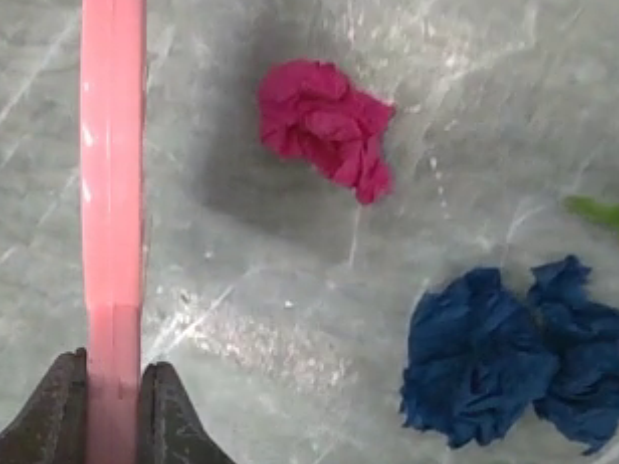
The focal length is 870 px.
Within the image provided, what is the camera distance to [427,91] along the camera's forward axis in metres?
0.288

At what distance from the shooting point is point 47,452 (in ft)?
0.309

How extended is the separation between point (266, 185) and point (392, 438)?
3.82 inches

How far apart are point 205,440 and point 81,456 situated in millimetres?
15

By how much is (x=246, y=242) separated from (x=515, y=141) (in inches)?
3.65

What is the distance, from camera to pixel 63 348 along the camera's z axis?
0.322 meters

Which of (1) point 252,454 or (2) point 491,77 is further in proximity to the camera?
(1) point 252,454

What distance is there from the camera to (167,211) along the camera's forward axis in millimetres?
308

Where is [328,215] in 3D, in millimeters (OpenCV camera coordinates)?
(5, -5, 298)

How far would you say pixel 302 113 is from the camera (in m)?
0.281

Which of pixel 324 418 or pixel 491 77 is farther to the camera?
pixel 324 418

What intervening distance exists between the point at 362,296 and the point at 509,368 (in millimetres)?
54

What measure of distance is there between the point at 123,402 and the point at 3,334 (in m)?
0.233

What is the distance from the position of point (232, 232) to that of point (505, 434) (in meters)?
0.113

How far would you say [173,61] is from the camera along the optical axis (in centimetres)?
30.1

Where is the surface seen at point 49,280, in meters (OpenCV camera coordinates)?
(-0.099, 0.018, 0.320)

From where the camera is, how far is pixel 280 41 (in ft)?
0.964

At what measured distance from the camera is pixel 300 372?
0.306m

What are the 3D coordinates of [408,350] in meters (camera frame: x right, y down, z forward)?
(0.031, 0.039, 0.291)

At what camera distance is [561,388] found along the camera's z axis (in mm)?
272

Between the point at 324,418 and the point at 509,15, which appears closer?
the point at 509,15
